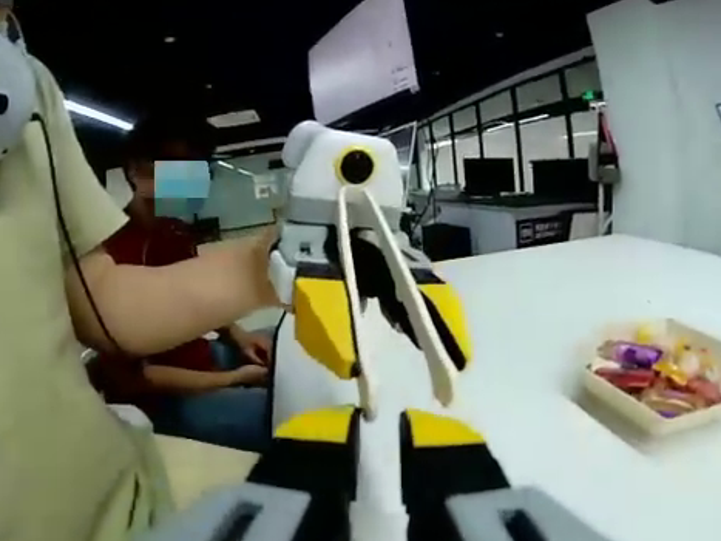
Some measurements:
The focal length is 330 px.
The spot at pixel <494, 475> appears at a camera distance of 7 cm.
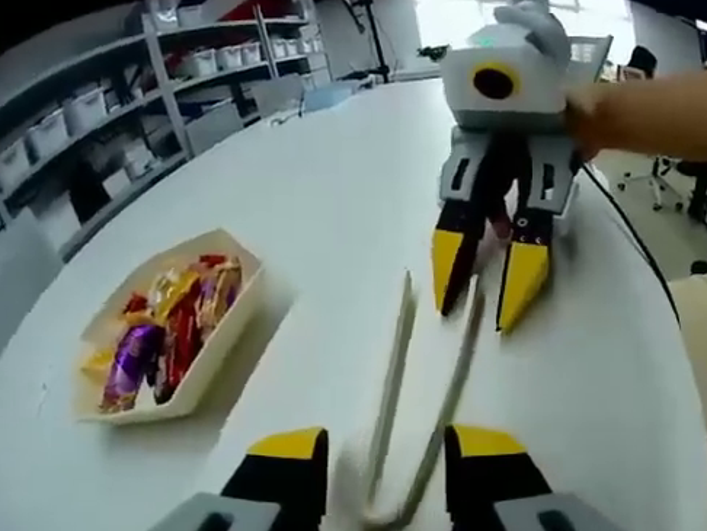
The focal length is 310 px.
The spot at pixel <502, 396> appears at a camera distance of 12 cm.
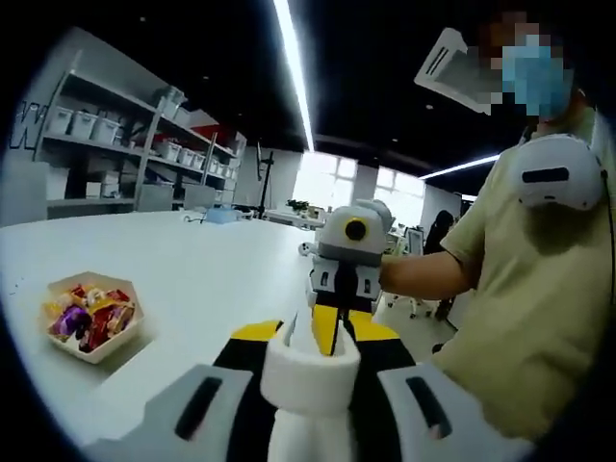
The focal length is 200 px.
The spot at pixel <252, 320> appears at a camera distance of 31 cm.
